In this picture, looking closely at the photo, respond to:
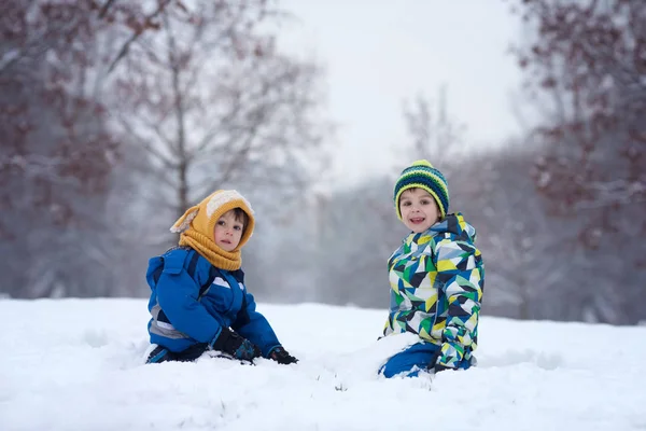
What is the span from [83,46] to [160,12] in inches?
115

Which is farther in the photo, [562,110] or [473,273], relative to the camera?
[562,110]

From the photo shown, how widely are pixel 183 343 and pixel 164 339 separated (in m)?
0.14

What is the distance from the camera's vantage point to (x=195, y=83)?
11.8 meters

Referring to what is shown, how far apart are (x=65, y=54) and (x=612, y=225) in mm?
11952

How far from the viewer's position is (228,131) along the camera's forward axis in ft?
39.2

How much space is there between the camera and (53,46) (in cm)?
848

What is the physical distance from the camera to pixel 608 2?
11.6 meters

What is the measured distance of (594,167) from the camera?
1145cm

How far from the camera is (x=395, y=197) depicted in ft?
11.8

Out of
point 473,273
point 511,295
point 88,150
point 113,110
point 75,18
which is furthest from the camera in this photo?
point 511,295

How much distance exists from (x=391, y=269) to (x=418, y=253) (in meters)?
0.26

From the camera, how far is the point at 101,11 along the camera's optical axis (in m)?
7.51

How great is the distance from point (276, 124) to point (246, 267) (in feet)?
35.5

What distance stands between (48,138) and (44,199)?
612 centimetres

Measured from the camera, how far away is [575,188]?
33.1 feet

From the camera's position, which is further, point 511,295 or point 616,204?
point 511,295

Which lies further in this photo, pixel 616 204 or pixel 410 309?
pixel 616 204

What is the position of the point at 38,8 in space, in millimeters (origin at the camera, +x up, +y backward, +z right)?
(3706, -8766, -5092)

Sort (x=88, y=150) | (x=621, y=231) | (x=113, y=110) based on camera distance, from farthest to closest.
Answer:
(x=621, y=231)
(x=113, y=110)
(x=88, y=150)

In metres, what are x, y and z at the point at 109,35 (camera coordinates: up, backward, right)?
(4.75, -12.90, -5.62)

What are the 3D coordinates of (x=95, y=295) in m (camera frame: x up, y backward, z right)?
(-3.15, -19.23, -8.94)

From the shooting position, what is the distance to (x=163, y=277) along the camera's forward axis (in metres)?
3.12
